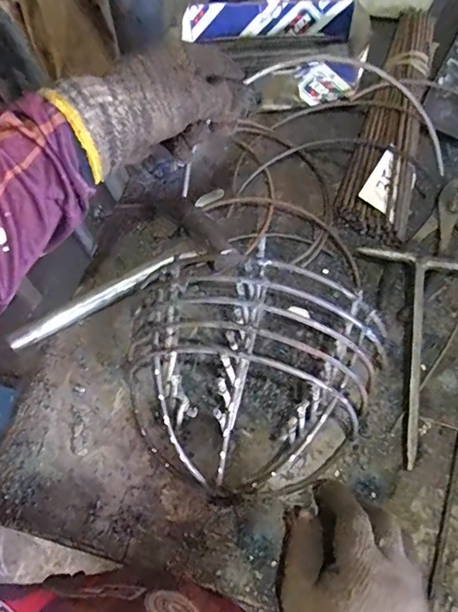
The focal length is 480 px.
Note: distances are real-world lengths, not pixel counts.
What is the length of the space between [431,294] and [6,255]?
0.409 metres

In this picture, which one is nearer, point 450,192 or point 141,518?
point 141,518

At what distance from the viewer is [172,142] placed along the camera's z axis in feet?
1.247

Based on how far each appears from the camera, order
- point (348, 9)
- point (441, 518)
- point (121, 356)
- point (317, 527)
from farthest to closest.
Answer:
point (348, 9) → point (121, 356) → point (441, 518) → point (317, 527)

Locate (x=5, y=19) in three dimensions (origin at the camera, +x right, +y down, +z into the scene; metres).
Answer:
(-0.412, -0.527, 0.876)

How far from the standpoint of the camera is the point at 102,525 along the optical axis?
0.408 m

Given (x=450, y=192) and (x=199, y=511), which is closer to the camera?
(x=199, y=511)

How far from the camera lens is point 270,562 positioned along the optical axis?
0.395 m

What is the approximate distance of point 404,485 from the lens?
425 mm

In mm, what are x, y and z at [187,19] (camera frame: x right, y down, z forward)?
(-58, -397, 660)

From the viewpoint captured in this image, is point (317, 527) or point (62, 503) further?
point (62, 503)

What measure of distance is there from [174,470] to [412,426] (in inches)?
8.72

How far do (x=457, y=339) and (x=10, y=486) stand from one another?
1.474ft

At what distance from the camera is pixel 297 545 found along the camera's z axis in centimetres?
36.9

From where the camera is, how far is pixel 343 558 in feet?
1.120

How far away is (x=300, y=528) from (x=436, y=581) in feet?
0.412

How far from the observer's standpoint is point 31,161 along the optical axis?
12.31 inches

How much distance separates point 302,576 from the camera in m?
0.356

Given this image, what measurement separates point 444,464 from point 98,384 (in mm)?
332

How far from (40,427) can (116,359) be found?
0.309ft

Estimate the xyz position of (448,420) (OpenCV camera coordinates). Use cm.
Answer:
(20.8, 10.9, 45.2)

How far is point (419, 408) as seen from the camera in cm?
45.1

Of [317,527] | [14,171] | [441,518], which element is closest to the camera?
[14,171]
